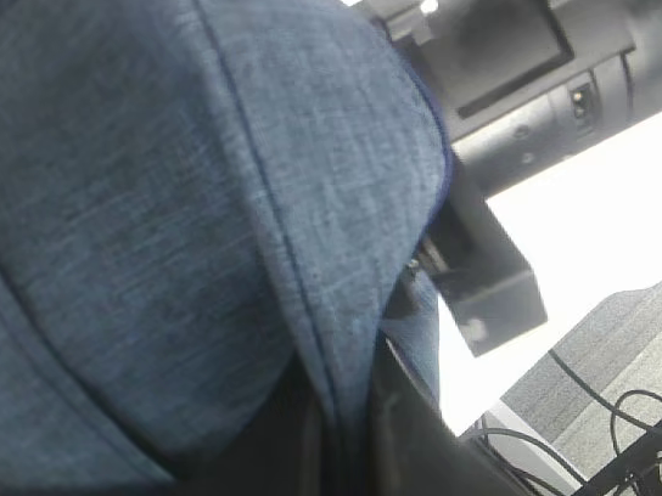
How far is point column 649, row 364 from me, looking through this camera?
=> Around 65.3 in
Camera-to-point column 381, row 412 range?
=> Around 3.6 in
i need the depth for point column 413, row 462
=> Around 3.1 in
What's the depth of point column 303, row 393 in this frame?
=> Around 3.7 in
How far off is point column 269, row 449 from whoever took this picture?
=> Around 3.1 in
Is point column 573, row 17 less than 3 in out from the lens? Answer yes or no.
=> No
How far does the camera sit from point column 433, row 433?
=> Around 3.3 in
